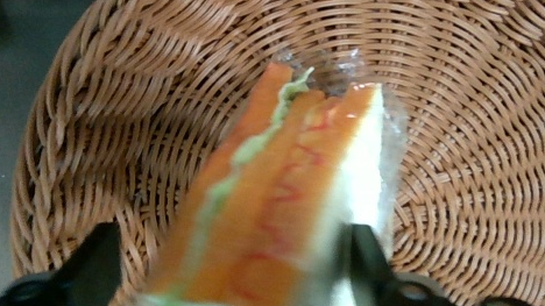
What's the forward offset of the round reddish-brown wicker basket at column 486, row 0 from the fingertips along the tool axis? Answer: 0.056 meters
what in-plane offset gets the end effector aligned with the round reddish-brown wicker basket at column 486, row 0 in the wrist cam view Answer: right 0.110 meters, up 0.088 meters
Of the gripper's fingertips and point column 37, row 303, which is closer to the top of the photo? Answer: the gripper's fingertips
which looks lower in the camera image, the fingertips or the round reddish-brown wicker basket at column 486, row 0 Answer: the fingertips
